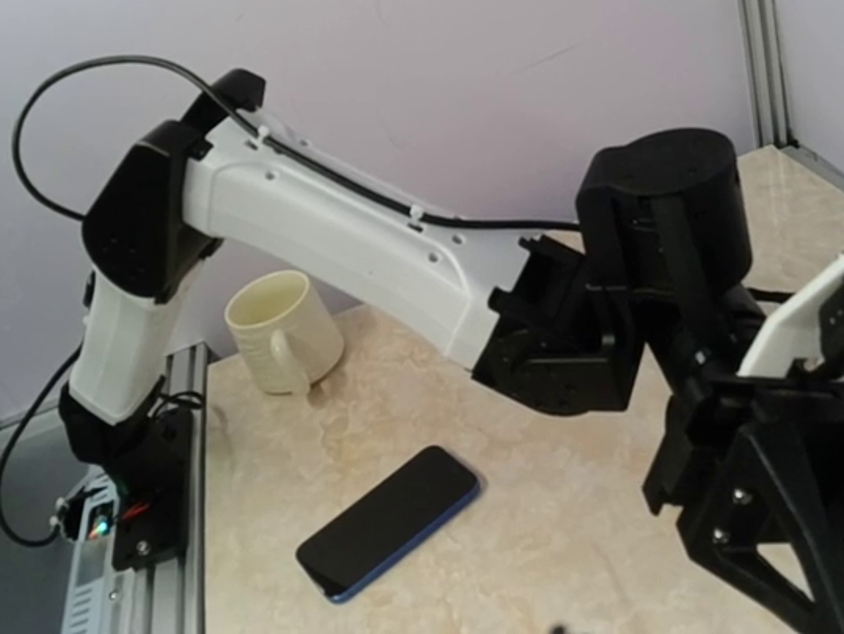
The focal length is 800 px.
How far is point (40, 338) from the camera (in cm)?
83.5
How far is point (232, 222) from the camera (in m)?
0.40
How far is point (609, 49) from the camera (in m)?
0.87
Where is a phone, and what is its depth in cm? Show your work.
Location: (378, 531)
Opposite edges: (314, 580), (463, 464)
Size in pixels = sqrt((463 - 314)**2 + (580 - 464)**2) = 189 px
True size ~ 14.6 cm
Distance = focal length * true size / size in pixels = 800 * 14.6 / 189 = 61.8 cm
